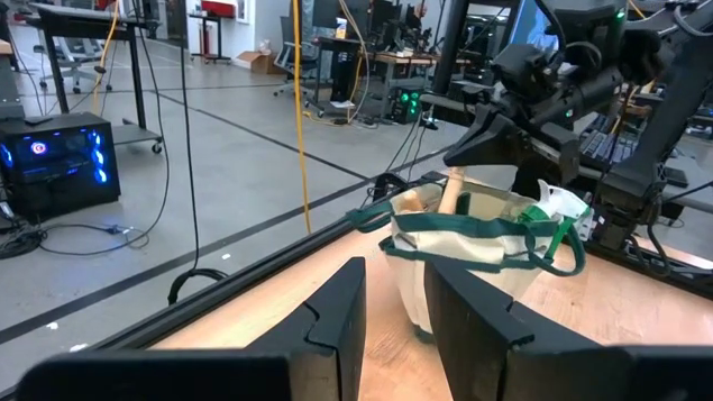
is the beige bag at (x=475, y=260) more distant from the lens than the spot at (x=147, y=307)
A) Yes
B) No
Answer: B
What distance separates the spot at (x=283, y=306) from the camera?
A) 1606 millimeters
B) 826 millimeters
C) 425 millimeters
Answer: C
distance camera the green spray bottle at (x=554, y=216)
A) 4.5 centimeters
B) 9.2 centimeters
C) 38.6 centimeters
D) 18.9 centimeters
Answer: C
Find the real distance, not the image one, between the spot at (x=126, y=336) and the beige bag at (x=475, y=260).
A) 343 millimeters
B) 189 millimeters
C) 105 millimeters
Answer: A
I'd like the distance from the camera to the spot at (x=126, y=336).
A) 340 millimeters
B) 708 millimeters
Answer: A
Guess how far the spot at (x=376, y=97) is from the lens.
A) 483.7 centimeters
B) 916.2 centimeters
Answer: A
